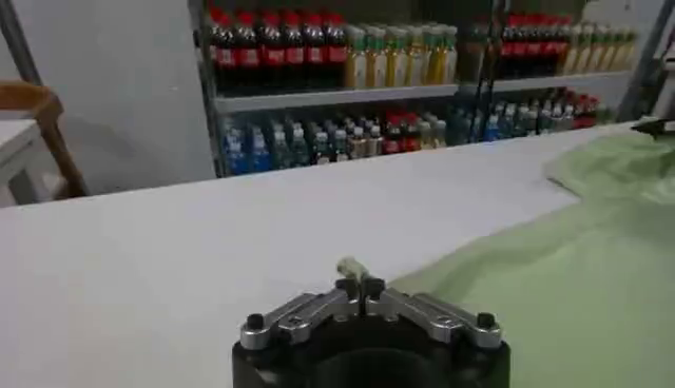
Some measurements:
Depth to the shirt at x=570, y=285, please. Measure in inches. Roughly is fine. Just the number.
11
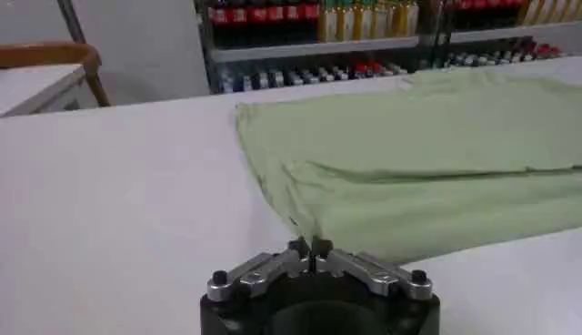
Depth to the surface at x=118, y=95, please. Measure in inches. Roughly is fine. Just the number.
67
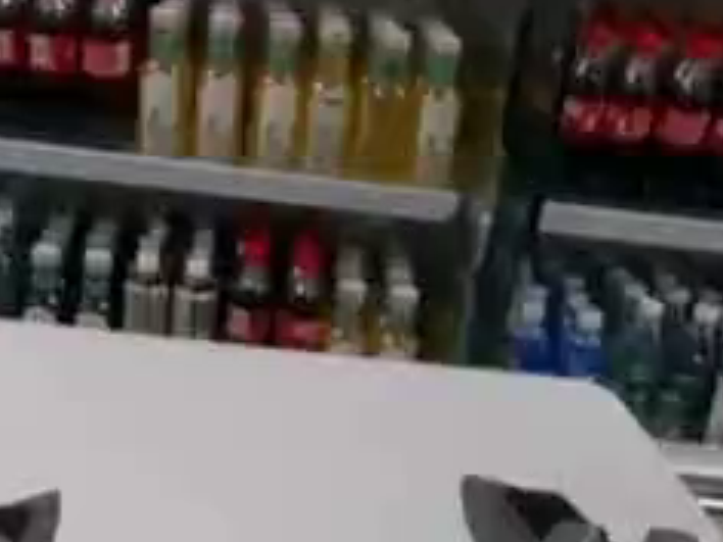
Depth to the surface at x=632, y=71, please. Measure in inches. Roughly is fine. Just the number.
54
